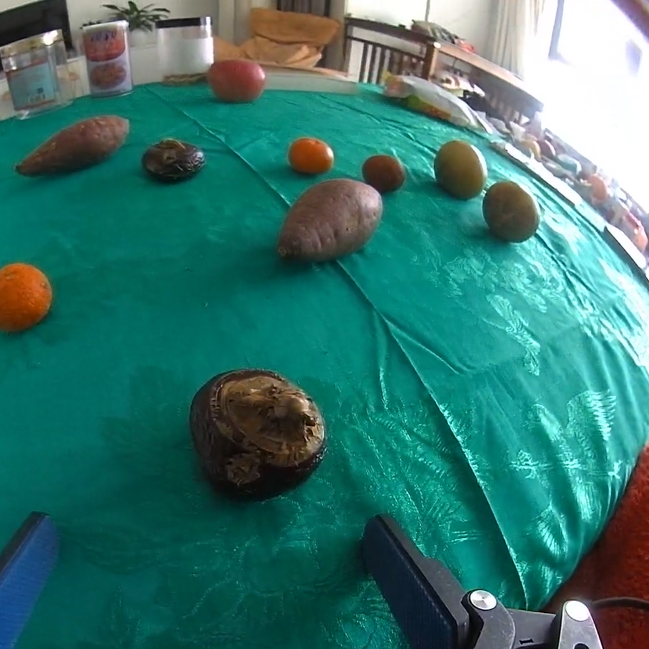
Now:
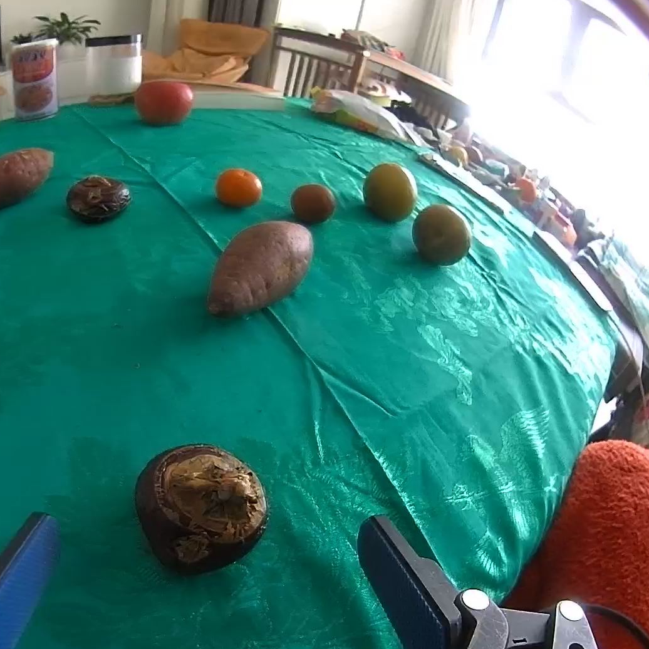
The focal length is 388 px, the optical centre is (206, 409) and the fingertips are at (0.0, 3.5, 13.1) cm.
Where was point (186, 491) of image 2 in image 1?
[241, 406]
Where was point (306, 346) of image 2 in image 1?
[374, 298]
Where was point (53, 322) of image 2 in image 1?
[126, 264]
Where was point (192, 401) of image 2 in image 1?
[257, 338]
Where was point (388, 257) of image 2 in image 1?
[458, 230]
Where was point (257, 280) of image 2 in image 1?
[325, 228]
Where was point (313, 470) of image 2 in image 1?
[376, 415]
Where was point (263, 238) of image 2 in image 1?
[332, 191]
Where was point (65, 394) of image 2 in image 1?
[133, 326]
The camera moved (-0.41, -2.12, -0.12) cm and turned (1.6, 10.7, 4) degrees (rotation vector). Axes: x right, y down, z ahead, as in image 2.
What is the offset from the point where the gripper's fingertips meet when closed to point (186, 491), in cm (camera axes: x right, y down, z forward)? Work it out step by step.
In image 1: (241, 406)
Lens distortion: small
Corrected for the turn = (241, 406) rotated by (-1.6, -10.7, -4) degrees = (168, 417)
Disparity in y = 417 − 491 = -74 px
Pixels from centre = 417 − 409 = 8 px
Depth = (focal length × move down − pixels from centre × move ahead) / disparity = (388 × (-2.12) − 8 × (-0.12)) / (-74) = (-822.56 − (-0.96)) / (-74) = -821.6 / (-74) = 11.1 cm
Right of the camera = (x − centre x) × depth / focal length = (186 − 206) × 11.1 / 388 = -0.6 cm
Down from the camera = (y − centre y) × depth / focal length = (491 − 409) × 11.1 / 388 = 2.3 cm
From the fingertips = (right, down, depth) − fingertips = (-0.6, 2.3, 11.1) − (0.0, 3.5, 13.1) = (-0.6, -1.2, -2.0) cm
Is that point where the fingertips would close? maybe
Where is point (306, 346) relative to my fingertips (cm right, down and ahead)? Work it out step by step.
In image 1: (374, 298)
Lens distortion: too large to triangulate
Depth ≈ 18.1 cm
Right of the camera = (x − centre x) × depth / focal length = (306 − 206) × 18.1 / 388 = 4.7 cm
Down from the camera = (y − centre y) × depth / focal length = (346 − 409) × 18.1 / 388 = -2.9 cm
From the fingertips = (right, down, depth) − fingertips = (4.7, -2.9, 18.1) − (0.0, 3.5, 13.1) = (4.7, -6.4, 5.0) cm
Is that point where the fingertips would close? no
